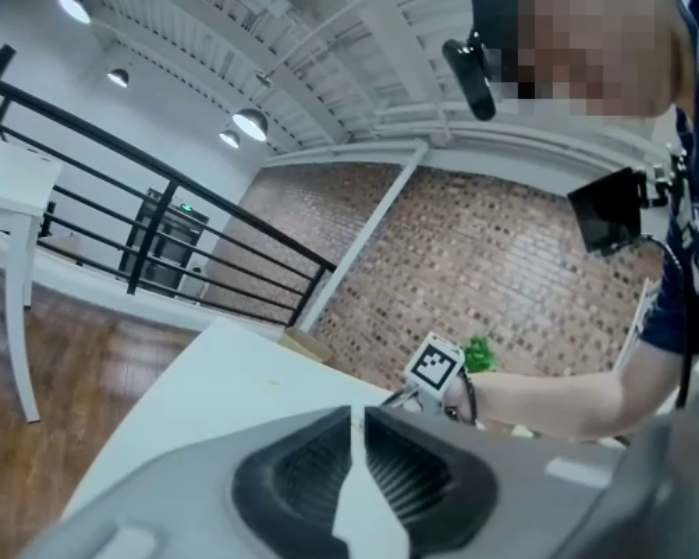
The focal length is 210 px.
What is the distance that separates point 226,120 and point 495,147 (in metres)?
5.435

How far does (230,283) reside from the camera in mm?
3690

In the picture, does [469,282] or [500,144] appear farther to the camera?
[500,144]

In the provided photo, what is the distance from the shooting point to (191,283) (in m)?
4.840

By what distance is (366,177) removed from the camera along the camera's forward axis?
7.946 feet

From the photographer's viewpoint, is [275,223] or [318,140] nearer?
[275,223]

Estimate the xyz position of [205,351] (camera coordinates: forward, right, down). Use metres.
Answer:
(0.264, -0.216, 0.104)

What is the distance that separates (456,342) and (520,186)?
4.375 feet

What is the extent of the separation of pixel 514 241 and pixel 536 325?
596 mm

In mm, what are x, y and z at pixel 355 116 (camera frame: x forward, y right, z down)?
(2606, 88, -2310)

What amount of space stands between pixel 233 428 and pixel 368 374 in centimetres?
149.9

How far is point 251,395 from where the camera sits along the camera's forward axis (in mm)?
246

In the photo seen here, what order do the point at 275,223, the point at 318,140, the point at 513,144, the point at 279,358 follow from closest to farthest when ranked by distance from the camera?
1. the point at 279,358
2. the point at 513,144
3. the point at 275,223
4. the point at 318,140

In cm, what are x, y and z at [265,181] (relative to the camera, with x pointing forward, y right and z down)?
(460.8, -197.4, -233.9)

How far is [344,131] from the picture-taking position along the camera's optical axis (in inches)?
117.13

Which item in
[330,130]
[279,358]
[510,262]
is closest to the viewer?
[279,358]

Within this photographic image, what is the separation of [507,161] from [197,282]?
6.362 metres

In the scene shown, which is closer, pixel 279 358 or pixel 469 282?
pixel 279 358

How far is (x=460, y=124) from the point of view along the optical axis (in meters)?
1.443

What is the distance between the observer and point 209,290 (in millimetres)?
4340

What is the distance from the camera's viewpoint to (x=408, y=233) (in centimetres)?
180.1

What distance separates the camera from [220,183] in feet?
15.024

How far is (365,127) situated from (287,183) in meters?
1.751
